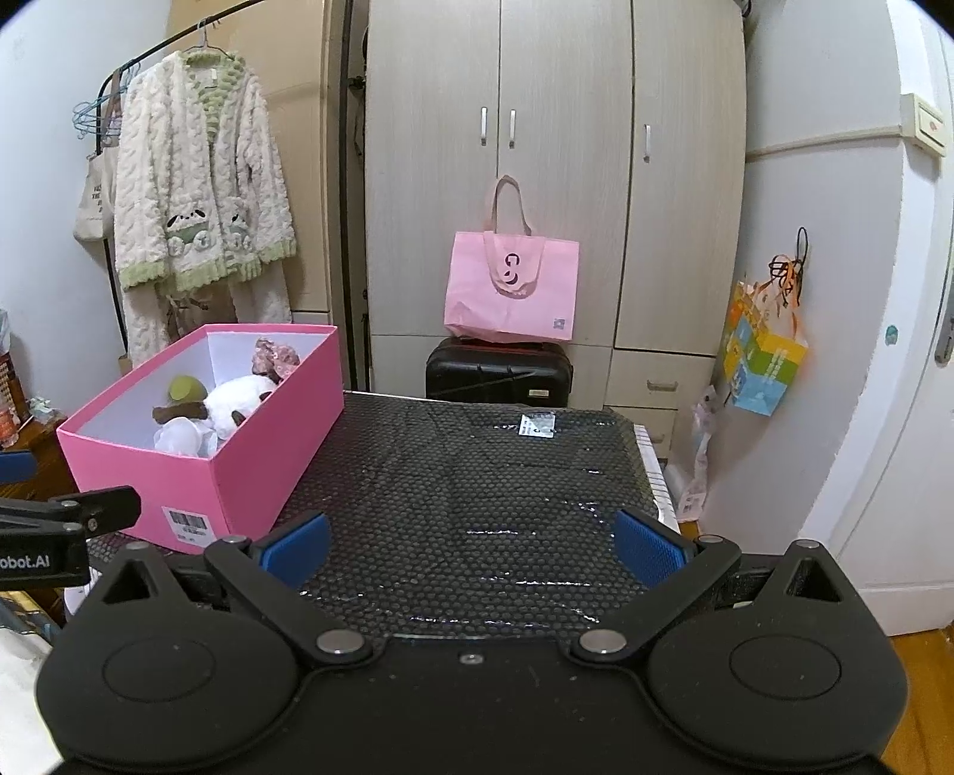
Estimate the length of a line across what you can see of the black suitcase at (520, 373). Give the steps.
True span ≈ 35.0 cm
Endpoints: (426, 368), (572, 376)
Span in the image = √((572 - 426)² + (376 - 368)²) = 146 px
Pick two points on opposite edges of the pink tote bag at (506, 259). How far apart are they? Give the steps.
True span ≈ 31.2 cm
Endpoints: (452, 254), (578, 266)
Span in the image = √((578 - 452)² + (266 - 254)²) = 127 px
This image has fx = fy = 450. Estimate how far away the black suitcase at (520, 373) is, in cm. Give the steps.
Distance = focal length · true span / span in the image = 450 · 35.0 / 146 = 107.9 cm
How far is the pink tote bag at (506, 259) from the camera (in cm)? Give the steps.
Distance = focal length · true span / span in the image = 450 · 31.2 / 127 = 110.6 cm
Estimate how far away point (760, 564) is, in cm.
7.3
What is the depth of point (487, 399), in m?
1.07
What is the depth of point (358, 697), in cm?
4.5
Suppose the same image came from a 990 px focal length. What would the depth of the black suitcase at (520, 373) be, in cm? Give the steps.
Distance = focal length · true span / span in the image = 990 · 35.0 / 146 = 237.3 cm
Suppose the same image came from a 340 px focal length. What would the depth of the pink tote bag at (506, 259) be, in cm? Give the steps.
Distance = focal length · true span / span in the image = 340 · 31.2 / 127 = 83.5 cm
